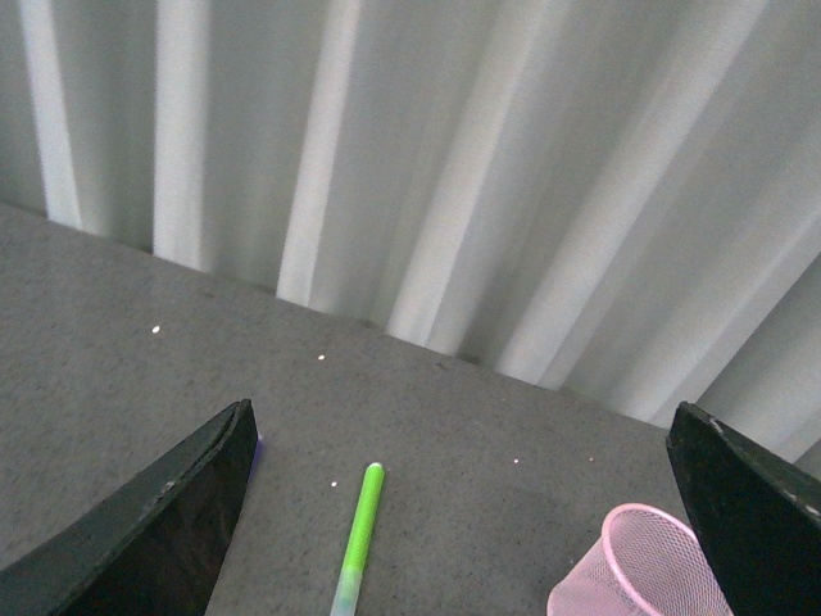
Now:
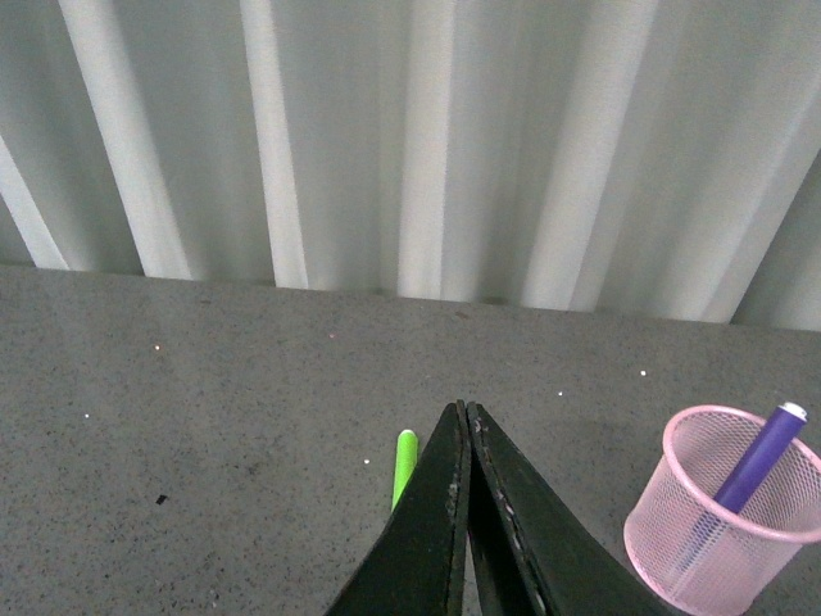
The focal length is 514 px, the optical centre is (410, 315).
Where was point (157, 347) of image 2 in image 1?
[156, 328]
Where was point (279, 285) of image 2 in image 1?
[279, 296]
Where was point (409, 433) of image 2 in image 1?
[378, 466]
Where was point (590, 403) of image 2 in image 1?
[540, 476]
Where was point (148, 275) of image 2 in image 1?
[157, 254]
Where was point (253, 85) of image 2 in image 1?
[312, 117]
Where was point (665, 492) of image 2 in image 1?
[594, 572]
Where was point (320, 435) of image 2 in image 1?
[295, 450]
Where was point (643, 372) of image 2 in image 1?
[591, 458]
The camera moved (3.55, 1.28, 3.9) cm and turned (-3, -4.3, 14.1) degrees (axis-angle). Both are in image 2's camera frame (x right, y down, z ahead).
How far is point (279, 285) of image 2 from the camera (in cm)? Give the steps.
Same point in image 1: (279, 296)
Lens distortion: small
Corrected for the turn = (279, 296) rotated by (3, 4.3, -14.1) degrees = (315, 297)
Shift in x = 315 - 279 = 36 px
Pixels from centre = 315 - 410 = -95 px
Depth = (focal length * move right - pixels from centre * move ahead) / shift = (514 * 3.55 - (-95) * 3.9) / 36 = (1824.7 - (-370.5)) / 36 = 2195.2 / 36 = 61.0 cm
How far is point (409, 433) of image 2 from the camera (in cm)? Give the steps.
Same point in image 1: (378, 466)
Lens distortion: small
Corrected for the turn = (378, 466) rotated by (3, 4.3, -14.1) degrees = (450, 436)
Shift in x = 450 - 409 = 41 px
Pixels from centre = 450 - 410 = 40 px
Depth = (focal length * move right - pixels from centre * move ahead) / shift = (514 * 3.55 - 40 * 3.9) / 41 = (1824.7 - 156) / 41 = 1668.7 / 41 = 40.7 cm
